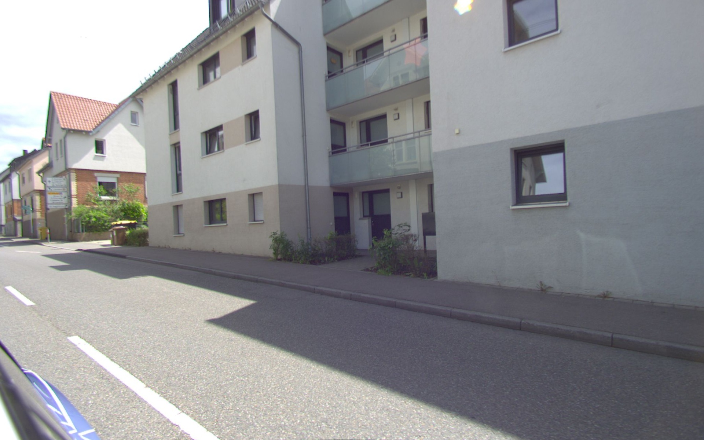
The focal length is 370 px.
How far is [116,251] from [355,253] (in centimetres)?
1193

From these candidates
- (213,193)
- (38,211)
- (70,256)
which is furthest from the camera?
(38,211)

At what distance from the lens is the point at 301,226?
42.2ft

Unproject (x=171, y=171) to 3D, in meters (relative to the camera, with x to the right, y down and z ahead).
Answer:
(-8.38, -2.18, 17.53)

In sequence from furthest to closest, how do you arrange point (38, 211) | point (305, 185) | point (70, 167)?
point (38, 211), point (70, 167), point (305, 185)

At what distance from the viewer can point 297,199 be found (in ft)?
41.8

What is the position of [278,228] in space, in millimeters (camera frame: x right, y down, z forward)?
(-2249, 323, 12126)

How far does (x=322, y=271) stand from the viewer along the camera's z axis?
9.34 metres

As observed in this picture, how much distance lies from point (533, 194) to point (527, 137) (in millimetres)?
1005

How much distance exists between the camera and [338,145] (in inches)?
587

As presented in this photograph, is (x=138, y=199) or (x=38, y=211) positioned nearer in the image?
(x=138, y=199)

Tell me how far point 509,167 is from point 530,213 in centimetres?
92

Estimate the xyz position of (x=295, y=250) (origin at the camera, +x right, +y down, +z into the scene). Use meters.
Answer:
(-1.60, 0.97, 11.54)

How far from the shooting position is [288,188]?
40.8ft

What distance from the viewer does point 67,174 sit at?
27.7 m

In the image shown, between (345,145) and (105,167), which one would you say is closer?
(345,145)

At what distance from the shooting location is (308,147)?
524 inches

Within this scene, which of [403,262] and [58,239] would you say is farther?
[58,239]

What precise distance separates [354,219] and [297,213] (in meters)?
3.06

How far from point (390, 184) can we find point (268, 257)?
517cm

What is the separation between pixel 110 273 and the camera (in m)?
10.6

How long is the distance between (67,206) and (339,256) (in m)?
26.3

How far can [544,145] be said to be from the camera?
6640 millimetres
